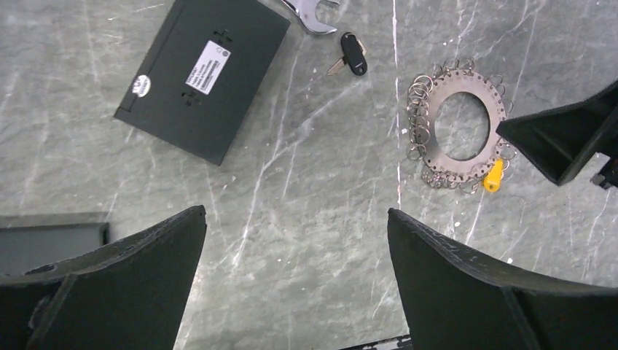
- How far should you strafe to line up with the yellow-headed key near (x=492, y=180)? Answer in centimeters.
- 24.5 centimeters right
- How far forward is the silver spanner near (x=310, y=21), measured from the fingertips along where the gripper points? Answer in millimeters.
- 254 millimeters
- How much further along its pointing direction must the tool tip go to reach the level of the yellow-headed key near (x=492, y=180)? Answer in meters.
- 0.176 meters
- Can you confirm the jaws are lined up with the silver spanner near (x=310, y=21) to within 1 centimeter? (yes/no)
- no
